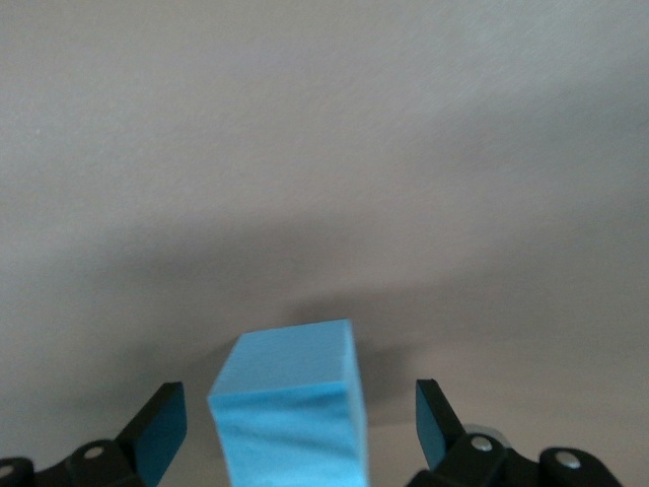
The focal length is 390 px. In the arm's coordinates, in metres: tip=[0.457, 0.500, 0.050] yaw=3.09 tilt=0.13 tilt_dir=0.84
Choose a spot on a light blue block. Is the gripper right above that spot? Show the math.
Light blue block: pixel (285, 400)
Going straight down, the gripper lands at: (301, 388)
Gap right in the image ≈ -0.003 m
Gap up in the image ≈ 0.008 m (as if seen from straight overhead; perspective puts the point's pixel below the landing spot)
Image right, in the arm's axes = (cos(yaw), sin(yaw)) = (cos(3.09), sin(3.09)) = (-0.999, 0.052)
Image up, in the arm's axes = (-sin(yaw), cos(yaw)) = (-0.052, -0.999)
Move = gap right * image right + gap up * image up = -0.003 * (-0.999, 0.052) + 0.008 * (-0.052, -0.999) = (0.003, -0.008) m
Target = tip + move = (0.457, 0.500) + (0.003, -0.008) = (0.460, 0.492) m
Length of the move = sqrt(0.003^2 + (-0.008)^2) = 0.009 m
Lined up (within 0.02 m)? 0.009 < 0.02, so yes
